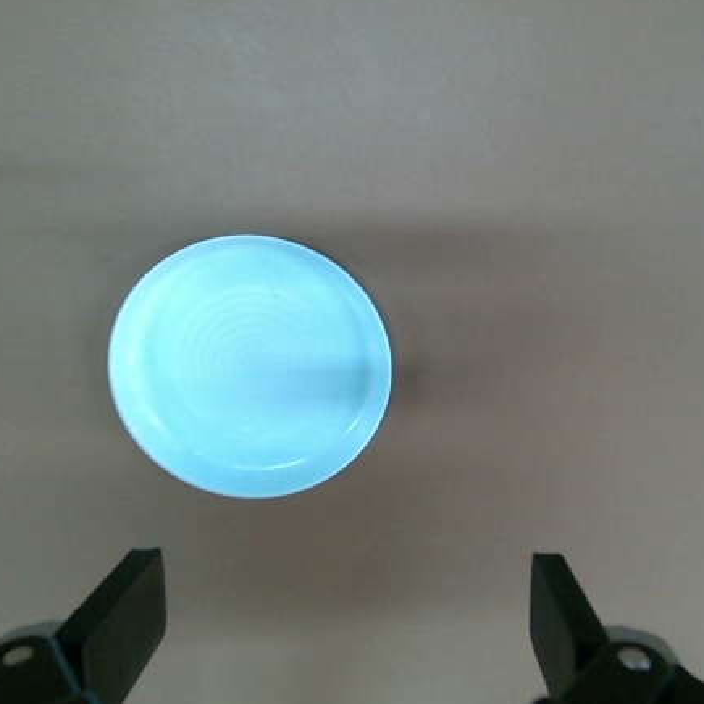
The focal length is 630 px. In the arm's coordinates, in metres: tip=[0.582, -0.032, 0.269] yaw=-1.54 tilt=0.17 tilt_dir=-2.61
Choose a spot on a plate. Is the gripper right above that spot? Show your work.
Plate: pixel (249, 354)
Going straight down, the gripper lands at: (342, 325)
Offset right in the picture ≈ -0.064 m
Offset up in the picture ≈ -0.019 m
Picture right, in the arm's axes = (cos(yaw), sin(yaw)) = (cos(-1.54), sin(-1.54)) = (0.031, -1.000)
Picture up, in the arm's axes = (-sin(yaw), cos(yaw)) = (1.000, 0.031)
Move = offset right × picture right + offset up × picture up = -0.064 × (0.031, -1.000) + (-0.019) × (1.000, 0.031) = (-0.021, 0.063) m
Target = tip + move = (0.582, -0.032) + (-0.021, 0.063) = (0.561, 0.031) m
Distance to move = √((-0.021)² + 0.063²) = 0.066 m
Lined up (within 0.02 m)? 0.066 ≥ 0.02, so no
